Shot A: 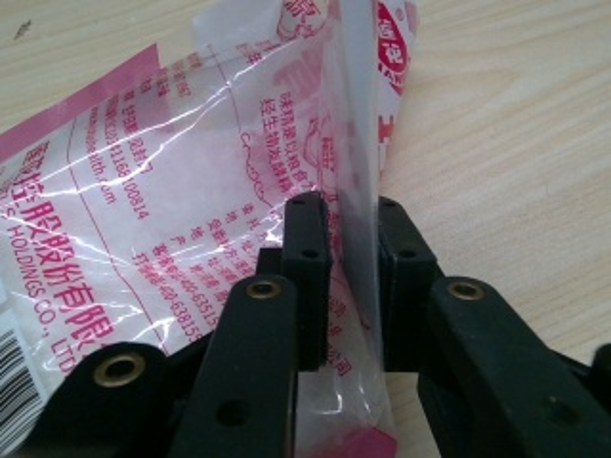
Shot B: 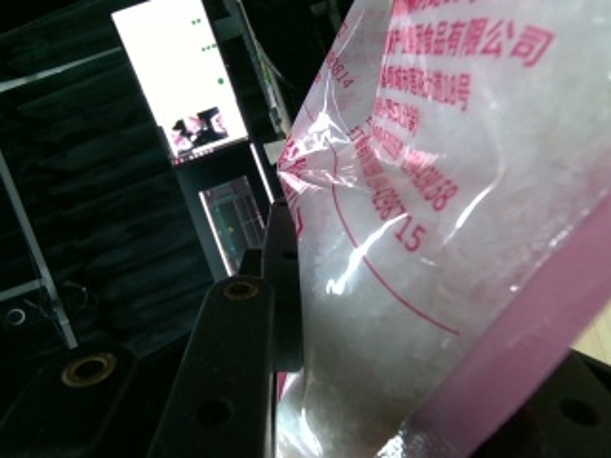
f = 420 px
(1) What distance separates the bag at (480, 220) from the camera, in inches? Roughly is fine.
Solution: 2 inches.
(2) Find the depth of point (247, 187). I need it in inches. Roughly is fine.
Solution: 71 inches.
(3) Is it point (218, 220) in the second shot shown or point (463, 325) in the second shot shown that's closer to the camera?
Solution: Point (463, 325) in the second shot shown.
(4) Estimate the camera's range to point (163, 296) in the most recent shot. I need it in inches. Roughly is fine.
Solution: 96 inches.
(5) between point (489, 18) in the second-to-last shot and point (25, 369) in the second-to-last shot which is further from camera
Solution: Point (489, 18) in the second-to-last shot.
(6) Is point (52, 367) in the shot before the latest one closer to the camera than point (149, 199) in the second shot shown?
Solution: Yes.
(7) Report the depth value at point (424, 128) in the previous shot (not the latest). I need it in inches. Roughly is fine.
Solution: 6 inches.
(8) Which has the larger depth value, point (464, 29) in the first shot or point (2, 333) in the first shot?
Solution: Point (464, 29) in the first shot.
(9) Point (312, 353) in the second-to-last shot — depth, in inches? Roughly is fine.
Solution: 3 inches.
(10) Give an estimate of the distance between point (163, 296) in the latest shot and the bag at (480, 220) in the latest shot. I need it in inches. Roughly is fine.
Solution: 100 inches.
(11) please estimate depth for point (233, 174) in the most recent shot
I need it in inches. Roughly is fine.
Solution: 70 inches.
